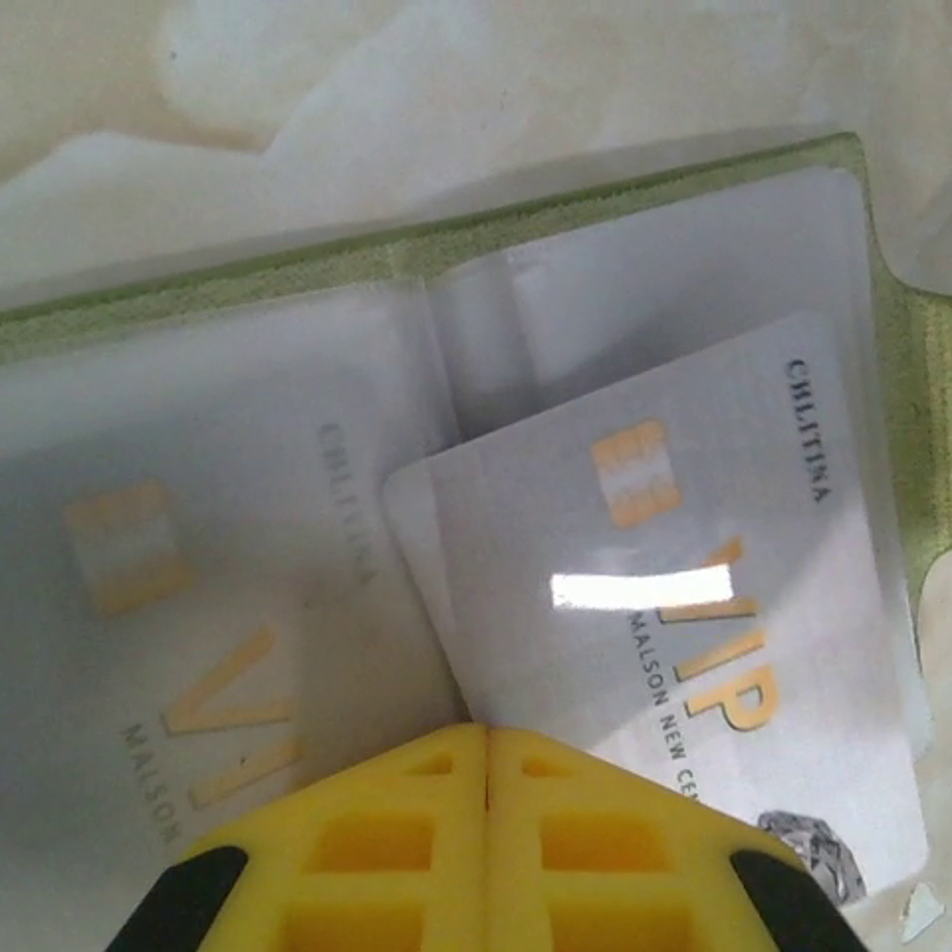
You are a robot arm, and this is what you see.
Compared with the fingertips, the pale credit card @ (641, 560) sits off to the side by 0.7 inches right.
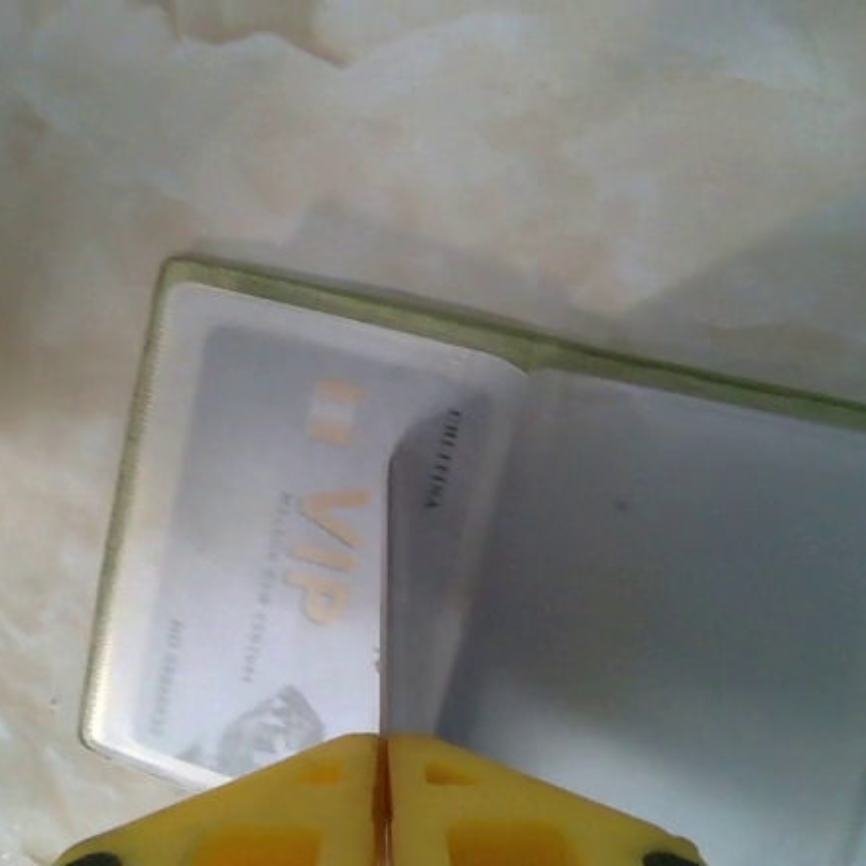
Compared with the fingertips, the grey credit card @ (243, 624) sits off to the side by 1.1 inches left.
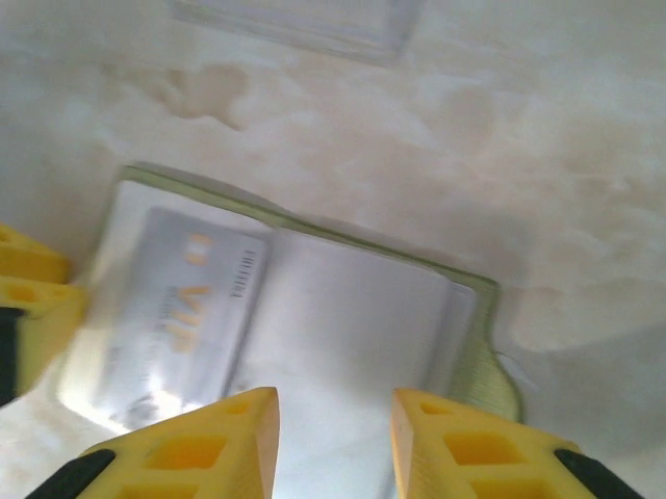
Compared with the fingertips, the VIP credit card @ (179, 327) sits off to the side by 2.4 inches left.
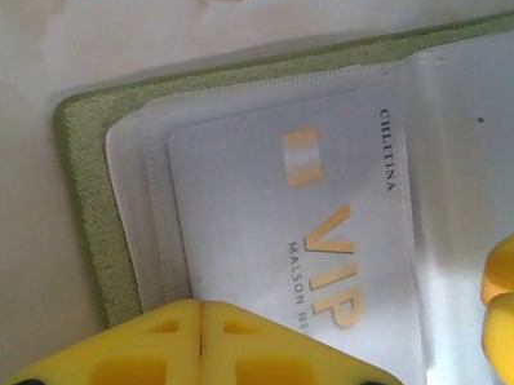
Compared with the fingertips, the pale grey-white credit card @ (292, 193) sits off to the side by 0.7 inches right.
